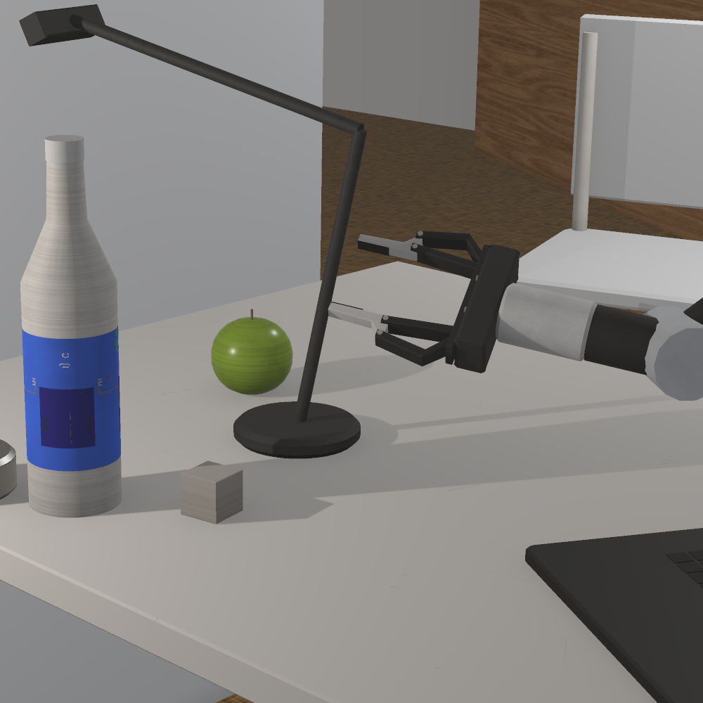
the depth at the surface at (8, 471)?
roughly 1.41 m
How far is the surface at (525, 338) from where the picture was taken?
roughly 1.38 m
Tell me the distance between the camera and the cube at (211, 492).
roughly 1.37 m
How far does the surface at (190, 70) lie from the point of view of this shot?
roughly 1.52 m
